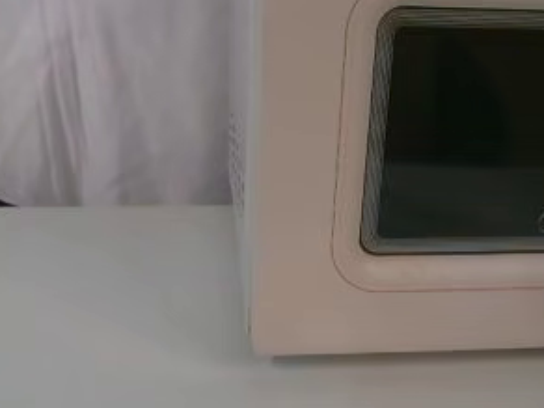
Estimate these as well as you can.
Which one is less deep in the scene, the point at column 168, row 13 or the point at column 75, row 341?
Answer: point at column 75, row 341
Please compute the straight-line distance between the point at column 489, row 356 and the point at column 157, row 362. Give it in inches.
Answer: 7.4
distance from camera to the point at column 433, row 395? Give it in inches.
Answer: 15.1
